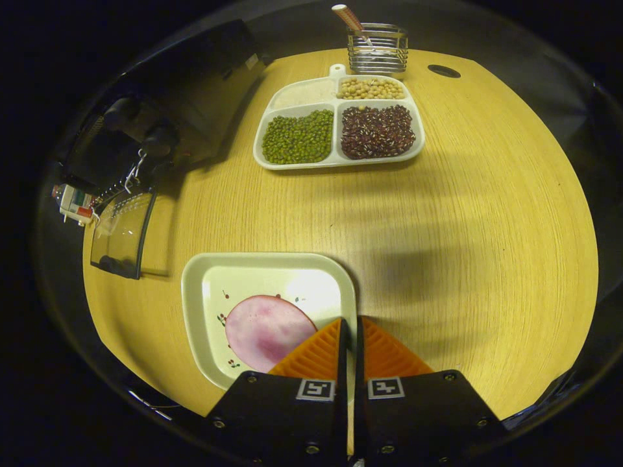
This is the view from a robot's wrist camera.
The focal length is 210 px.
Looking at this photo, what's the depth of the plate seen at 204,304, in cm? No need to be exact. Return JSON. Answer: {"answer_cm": 17}
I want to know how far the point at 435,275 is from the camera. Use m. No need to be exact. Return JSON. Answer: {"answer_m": 0.13}
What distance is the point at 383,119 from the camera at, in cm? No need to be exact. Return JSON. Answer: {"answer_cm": 16}
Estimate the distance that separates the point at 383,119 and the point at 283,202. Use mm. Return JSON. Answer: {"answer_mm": 128}
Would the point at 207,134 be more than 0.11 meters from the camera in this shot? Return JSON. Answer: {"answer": true}
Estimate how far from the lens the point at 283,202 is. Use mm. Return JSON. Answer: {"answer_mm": 175}
